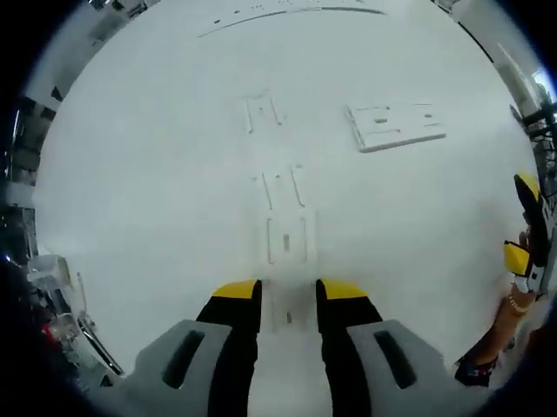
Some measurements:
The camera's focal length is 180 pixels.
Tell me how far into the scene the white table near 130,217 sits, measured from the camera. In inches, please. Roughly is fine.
about 5 in

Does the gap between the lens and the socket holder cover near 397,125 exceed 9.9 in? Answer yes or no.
no

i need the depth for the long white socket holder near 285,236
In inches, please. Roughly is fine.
about 5 in

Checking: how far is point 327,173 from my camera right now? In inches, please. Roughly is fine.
about 5 in

